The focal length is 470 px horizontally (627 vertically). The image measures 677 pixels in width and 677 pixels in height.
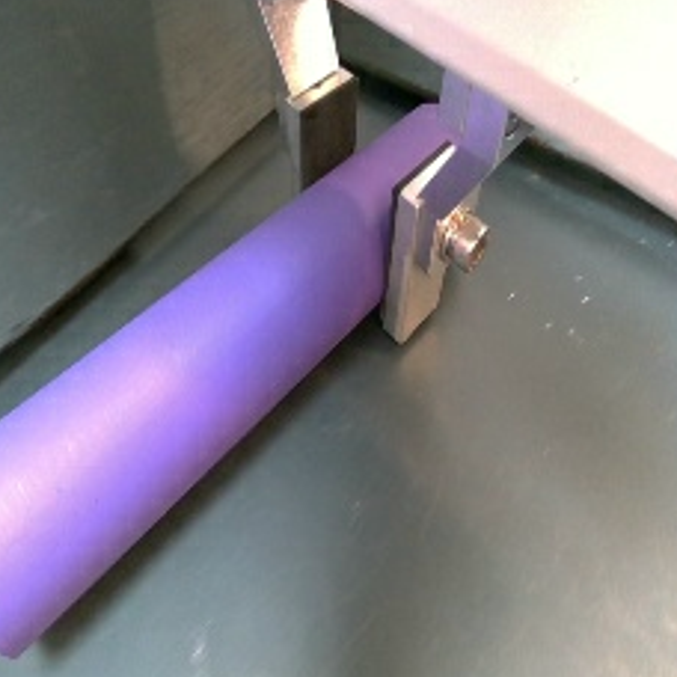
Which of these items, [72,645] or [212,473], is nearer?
[72,645]

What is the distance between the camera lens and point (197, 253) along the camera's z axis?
0.162 m

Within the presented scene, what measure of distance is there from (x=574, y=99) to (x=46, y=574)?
11.7 cm

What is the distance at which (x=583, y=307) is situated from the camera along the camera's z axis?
0.153 meters

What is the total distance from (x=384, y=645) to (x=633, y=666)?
0.054 m

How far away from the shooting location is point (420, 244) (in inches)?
5.03

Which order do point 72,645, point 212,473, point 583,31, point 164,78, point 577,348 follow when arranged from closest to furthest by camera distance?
point 583,31 → point 72,645 → point 212,473 → point 577,348 → point 164,78

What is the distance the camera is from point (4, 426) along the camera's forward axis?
0.102m

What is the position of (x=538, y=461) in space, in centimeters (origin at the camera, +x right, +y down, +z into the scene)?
(5.4, 2.5, 12.4)

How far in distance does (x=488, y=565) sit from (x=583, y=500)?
0.098ft

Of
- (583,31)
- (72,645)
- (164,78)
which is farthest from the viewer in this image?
(164,78)

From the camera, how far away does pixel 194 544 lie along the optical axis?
0.112 metres

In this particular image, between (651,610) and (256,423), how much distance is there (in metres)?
0.102

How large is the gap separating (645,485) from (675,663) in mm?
33

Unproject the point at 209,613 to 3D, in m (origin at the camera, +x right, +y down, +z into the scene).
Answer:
(-0.029, 0.047, 0.104)

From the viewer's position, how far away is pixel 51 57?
0.144 meters

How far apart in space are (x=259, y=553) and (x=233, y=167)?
0.120 metres

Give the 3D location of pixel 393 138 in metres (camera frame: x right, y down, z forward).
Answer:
(0.018, -0.051, 0.159)

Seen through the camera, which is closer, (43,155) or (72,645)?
(72,645)

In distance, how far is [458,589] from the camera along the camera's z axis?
0.107 metres

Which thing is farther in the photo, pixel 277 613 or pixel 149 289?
pixel 149 289

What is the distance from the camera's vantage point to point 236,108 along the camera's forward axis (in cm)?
18.3

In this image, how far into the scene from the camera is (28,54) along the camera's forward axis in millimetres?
140
